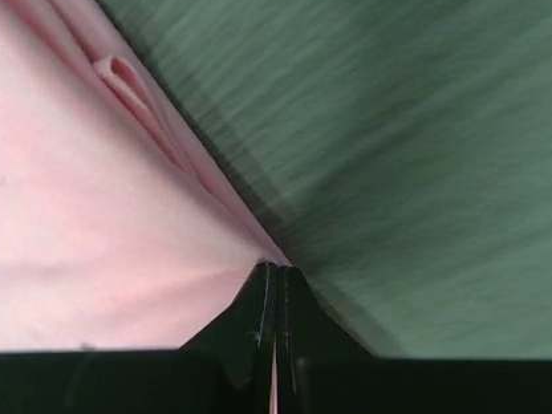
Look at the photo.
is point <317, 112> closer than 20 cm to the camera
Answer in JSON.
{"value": true}

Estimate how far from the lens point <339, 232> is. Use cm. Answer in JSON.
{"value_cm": 14.5}

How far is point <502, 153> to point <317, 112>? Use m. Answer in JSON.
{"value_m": 0.045}

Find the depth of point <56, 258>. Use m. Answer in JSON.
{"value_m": 0.172}

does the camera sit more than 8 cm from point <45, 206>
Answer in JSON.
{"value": true}

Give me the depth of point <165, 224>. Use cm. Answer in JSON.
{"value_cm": 14.9}

